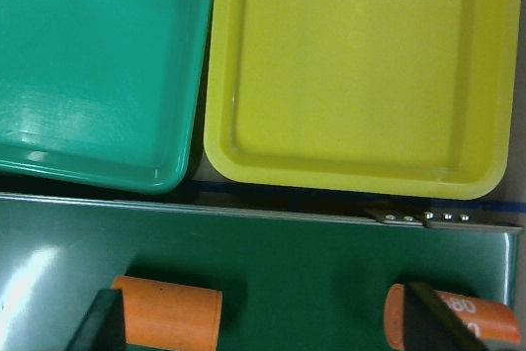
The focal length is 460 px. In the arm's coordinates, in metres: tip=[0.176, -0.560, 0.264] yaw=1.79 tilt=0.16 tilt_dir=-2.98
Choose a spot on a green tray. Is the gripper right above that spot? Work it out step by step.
Green tray: at (60, 34)
Spot straight below the gripper: (241, 217)
Gap right in the picture ≈ -0.159 m
Gap up in the picture ≈ 0.163 m
Picture right, in the arm's axes = (cos(yaw), sin(yaw)) = (cos(1.79), sin(1.79)) = (-0.217, 0.976)
Picture up, in the arm's axes = (-sin(yaw), cos(yaw)) = (-0.976, -0.217)
Move = gap right × picture right + gap up × picture up = -0.159 × (-0.217, 0.976) + 0.163 × (-0.976, -0.217) = (-0.125, -0.191) m
Goal = tip + move = (0.176, -0.560) + (-0.125, -0.191) = (0.051, -0.751) m
Length of the move = √((-0.125)² + (-0.191)²) = 0.228 m
Lined up (within 0.02 m)? 0.228 ≥ 0.02, so no
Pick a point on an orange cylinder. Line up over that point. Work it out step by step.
Orange cylinder: at (175, 317)
Spot straight below the gripper: (241, 217)
Gap right in the picture ≈ -0.049 m
Gap up in the picture ≈ -0.065 m
Picture right, in the arm's axes = (cos(yaw), sin(yaw)) = (cos(1.79), sin(1.79)) = (-0.217, 0.976)
Picture up, in the arm's axes = (-sin(yaw), cos(yaw)) = (-0.976, -0.217)
Move = gap right × picture right + gap up × picture up = -0.049 × (-0.217, 0.976) + (-0.065) × (-0.976, -0.217) = (0.074, -0.034) m
Goal = tip + move = (0.176, -0.560) + (0.074, -0.034) = (0.250, -0.594) m
Length of the move = √(0.074² + (-0.034)²) = 0.081 m
Lined up already (within 0.02 m)? 0.081 ≥ 0.02, so no
